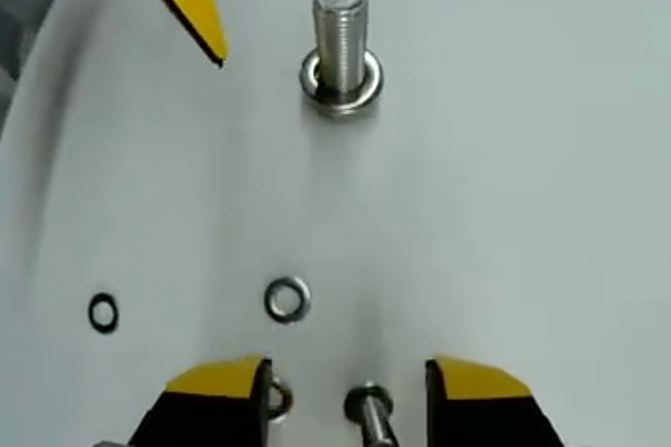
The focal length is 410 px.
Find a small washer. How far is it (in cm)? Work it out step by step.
Position in the image: (286, 286)
Edges: (287, 276), (287, 324)
Span in pixels = 324 - 276 = 48 px
True span ~ 2.0 cm
Distance from the camera = focal length * true span / span in pixels = 410 * 2.0 / 48 = 17.1 cm
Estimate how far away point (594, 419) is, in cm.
13.6
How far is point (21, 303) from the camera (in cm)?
16.1
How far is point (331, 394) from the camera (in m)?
0.148
